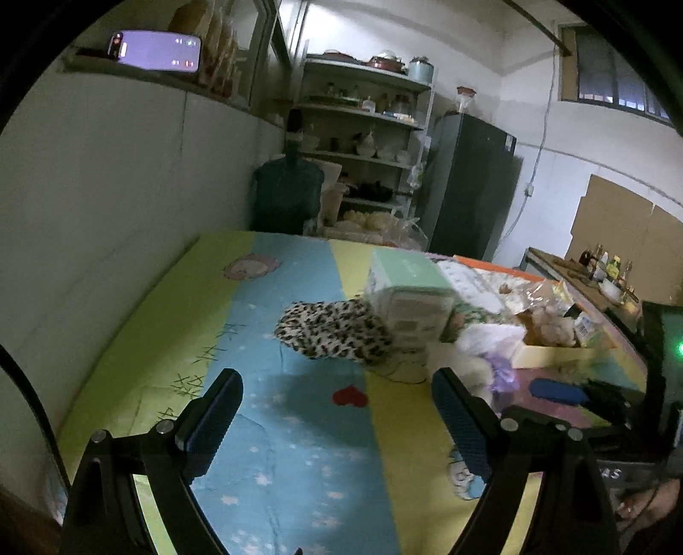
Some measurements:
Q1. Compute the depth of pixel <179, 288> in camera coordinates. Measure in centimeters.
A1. 27.5 centimeters

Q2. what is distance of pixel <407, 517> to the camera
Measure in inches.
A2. 4.5 inches

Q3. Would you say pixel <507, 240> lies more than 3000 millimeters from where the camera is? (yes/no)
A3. no

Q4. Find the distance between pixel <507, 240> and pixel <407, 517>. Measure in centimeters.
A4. 239.3 centimeters

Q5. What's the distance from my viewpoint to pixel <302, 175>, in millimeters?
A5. 874 millimeters

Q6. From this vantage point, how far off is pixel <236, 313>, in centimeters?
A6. 25.6 centimeters

